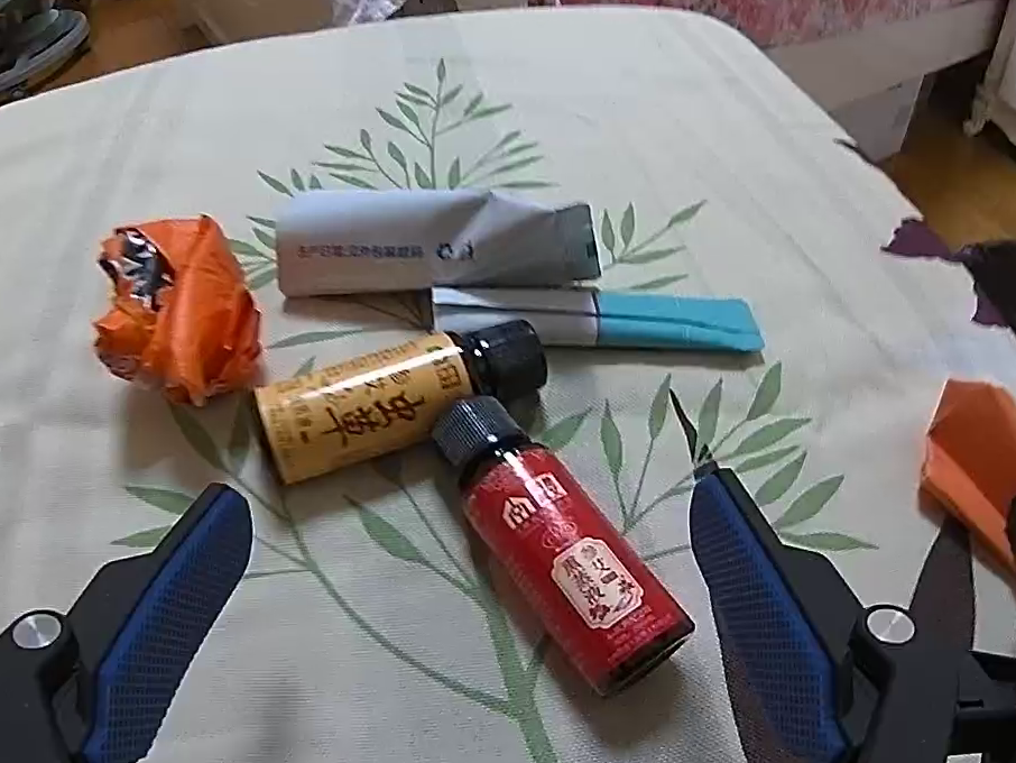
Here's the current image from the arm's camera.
<question>Would the red bottle be too wide for fingers opened to 0.011 metres? (Y/N)</question>
<answer>Y.</answer>
<question>Direction check: does moving the orange wrapper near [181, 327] to the red bottle mean going left or right in the image?</question>
<answer>right</answer>
<question>Is the white tube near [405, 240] narrow enough for gripper fingers that max out at 0.01 metres? (Y/N)</question>
<answer>N.</answer>
<question>which way does the red bottle need to move to get to the white tube? left or right?</question>
<answer>left</answer>
<question>In the camera image, is the red bottle up or down from the orange wrapper?</question>
<answer>down</answer>
<question>Considering only the vertical axis of the image, is the white tube down or up from the red bottle?</question>
<answer>up</answer>
<question>Does moving the red bottle to where the white tube is mean moving it farther from the camera or closer to the camera?</question>
<answer>farther</answer>
